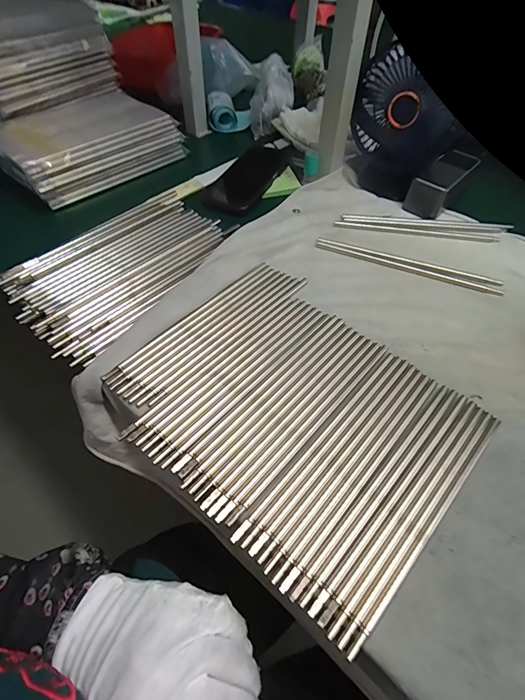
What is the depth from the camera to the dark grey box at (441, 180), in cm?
55.2
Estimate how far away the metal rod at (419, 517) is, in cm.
29.0
